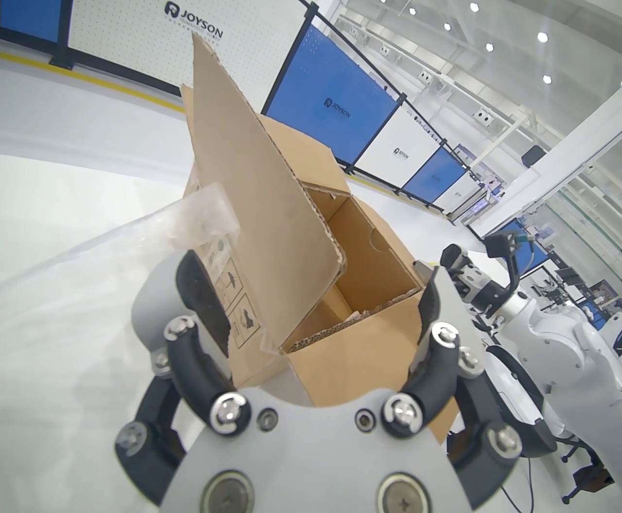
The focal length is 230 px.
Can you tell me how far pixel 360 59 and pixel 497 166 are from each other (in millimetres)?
4929

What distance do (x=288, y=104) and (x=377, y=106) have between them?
1102 millimetres

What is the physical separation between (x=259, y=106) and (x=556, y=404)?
2696 millimetres

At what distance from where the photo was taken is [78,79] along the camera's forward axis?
1373 millimetres

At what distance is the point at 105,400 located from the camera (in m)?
0.21

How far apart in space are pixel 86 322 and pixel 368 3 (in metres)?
7.69

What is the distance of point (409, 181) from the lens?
4.08 metres

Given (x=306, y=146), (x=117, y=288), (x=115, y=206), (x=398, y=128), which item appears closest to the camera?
(x=117, y=288)

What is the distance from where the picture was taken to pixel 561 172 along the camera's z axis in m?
4.34

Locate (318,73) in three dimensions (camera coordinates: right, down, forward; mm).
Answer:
(1, -1757, 2157)

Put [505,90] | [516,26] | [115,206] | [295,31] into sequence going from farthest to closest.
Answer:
[505,90] → [516,26] → [295,31] → [115,206]

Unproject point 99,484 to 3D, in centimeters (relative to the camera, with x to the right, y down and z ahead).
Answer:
(-18.5, 19.4, 17.2)

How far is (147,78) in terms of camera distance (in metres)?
1.69

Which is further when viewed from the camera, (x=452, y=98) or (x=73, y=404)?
(x=452, y=98)

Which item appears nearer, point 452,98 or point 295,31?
point 295,31

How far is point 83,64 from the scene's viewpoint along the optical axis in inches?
57.03

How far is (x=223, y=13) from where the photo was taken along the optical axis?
61.37 inches

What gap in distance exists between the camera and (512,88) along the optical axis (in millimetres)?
4806

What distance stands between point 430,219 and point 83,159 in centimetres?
470.9

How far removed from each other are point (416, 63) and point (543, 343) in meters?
6.68

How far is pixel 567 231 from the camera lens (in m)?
4.94

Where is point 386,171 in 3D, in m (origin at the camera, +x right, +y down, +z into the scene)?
(1.086, -1.355, 3.665)

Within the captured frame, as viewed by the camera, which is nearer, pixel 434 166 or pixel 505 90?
pixel 434 166
